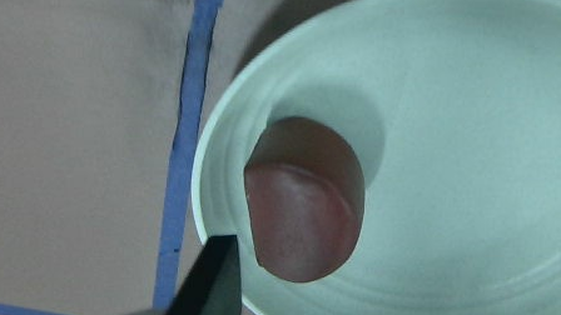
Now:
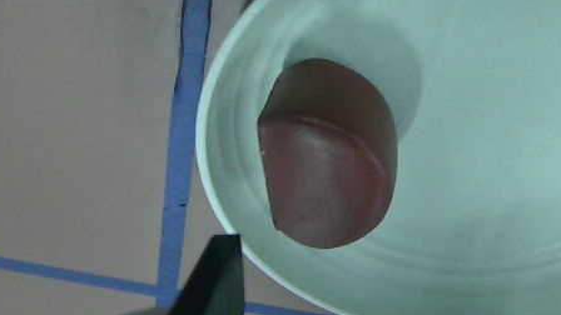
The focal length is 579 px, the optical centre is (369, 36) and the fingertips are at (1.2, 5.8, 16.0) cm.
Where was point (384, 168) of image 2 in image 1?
[351, 208]
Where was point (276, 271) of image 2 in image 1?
[259, 309]
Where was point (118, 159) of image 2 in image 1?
[120, 209]
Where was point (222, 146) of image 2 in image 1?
[213, 194]
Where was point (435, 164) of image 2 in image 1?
[399, 207]
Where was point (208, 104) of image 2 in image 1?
[203, 156]
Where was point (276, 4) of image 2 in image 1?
[261, 71]
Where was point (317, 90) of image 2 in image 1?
[295, 142]
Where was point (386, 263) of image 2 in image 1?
[359, 300]
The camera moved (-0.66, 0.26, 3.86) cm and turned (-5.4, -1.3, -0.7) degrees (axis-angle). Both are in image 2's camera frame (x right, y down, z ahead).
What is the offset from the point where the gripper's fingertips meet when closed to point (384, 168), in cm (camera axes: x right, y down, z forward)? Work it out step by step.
Same point in image 1: (351, 208)
Lens distortion: small
With the camera's turn undone = (351, 208) rotated by (5.4, 1.3, 0.7) degrees = (363, 150)
Parallax in x = 363 - 384 = -21 px
Pixels from centre = 363 - 369 = -6 px
Depth = (focal length · move right - pixels from centre · move ahead) / parallax = (579 · (-0.66) - (-6) · 3.86) / (-21) = (-382.14 - (-23.16)) / (-21) = -358.98 / (-21) = 17.1 cm
Right of the camera = (x - centre x) · depth / focal length = (384 - 369) · 17.1 / 579 = 0.4 cm
Down from the camera = (y - centre y) · depth / focal length = (168 - 36) · 17.1 / 579 = 3.9 cm
Offset = (right, down, depth) - fingertips = (0.4, 3.9, 17.1) - (1.2, 5.8, 16.0) = (-0.8, -1.9, 1.1) cm
Between the fingers? no
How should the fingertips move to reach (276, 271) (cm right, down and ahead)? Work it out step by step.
Same point in image 1: (259, 309)
Lens distortion: small
With the camera's turn undone = (259, 309) rotated by (5.4, 1.3, 0.7) degrees = (274, 243)
Parallax in y = 243 - 271 = -28 px
Pixels from centre = 243 - 36 = 207 px
Depth = (focal length · move down - pixels from centre · move ahead) / parallax = (579 · 0.26 - 207 · 3.86) / (-28) = (150.54 - 799.02) / (-28) = -648.48 / (-28) = 23.2 cm
Right of the camera = (x - centre x) · depth / focal length = (276 - 369) · 23.2 / 579 = -3.7 cm
Down from the camera = (y - centre y) · depth / focal length = (271 - 36) · 23.2 / 579 = 9.4 cm
Offset = (right, down, depth) - fingertips = (-3.7, 9.4, 23.2) - (1.2, 5.8, 16.0) = (-4.9, 3.6, 7.2) cm
Between the fingers? no
